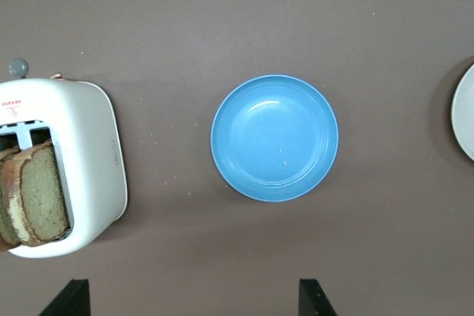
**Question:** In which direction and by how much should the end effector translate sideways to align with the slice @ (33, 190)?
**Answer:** 19.4 cm to the left.

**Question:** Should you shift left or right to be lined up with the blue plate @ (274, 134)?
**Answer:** Right.

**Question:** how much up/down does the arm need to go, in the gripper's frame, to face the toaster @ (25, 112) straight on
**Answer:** 8.7 cm up.

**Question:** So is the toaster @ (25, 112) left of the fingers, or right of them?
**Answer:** Left.

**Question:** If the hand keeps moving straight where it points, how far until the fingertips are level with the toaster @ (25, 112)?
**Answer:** 26.5 cm.

